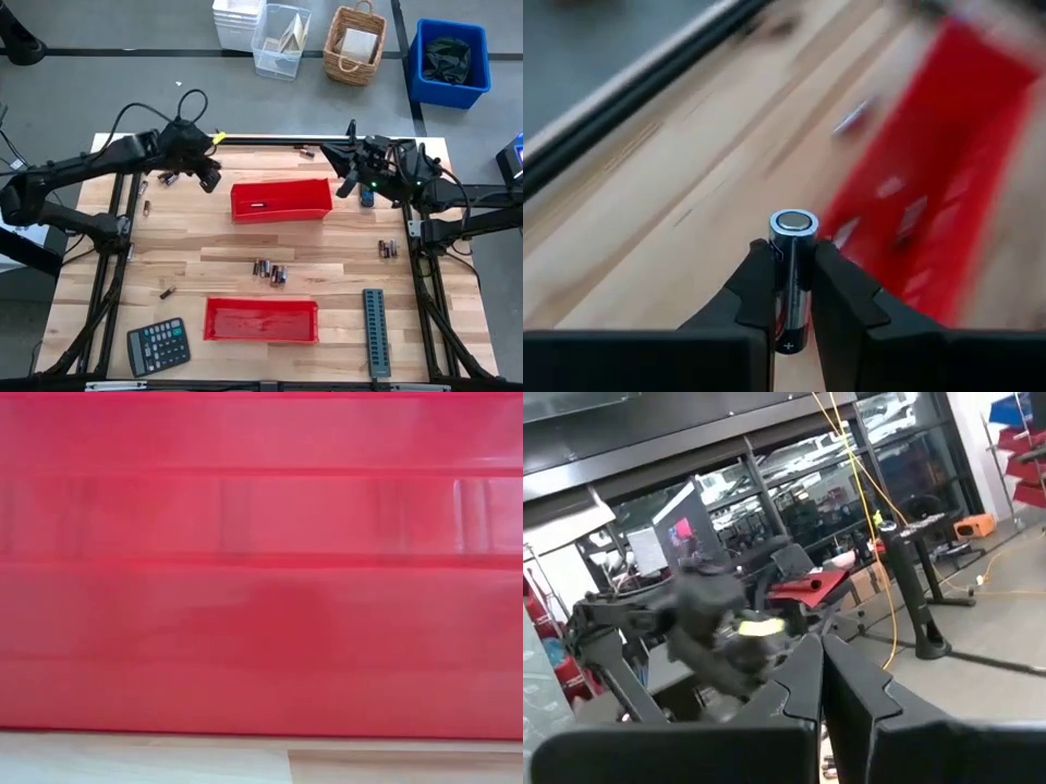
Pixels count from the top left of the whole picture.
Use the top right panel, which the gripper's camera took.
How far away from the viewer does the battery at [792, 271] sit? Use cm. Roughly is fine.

about 10 cm

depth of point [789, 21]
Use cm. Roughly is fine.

about 43 cm

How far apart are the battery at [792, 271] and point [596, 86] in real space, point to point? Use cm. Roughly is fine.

about 145 cm

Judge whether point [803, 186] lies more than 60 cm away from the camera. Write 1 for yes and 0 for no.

0

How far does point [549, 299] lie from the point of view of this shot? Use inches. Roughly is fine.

about 10 in

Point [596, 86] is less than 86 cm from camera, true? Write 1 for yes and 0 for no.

0

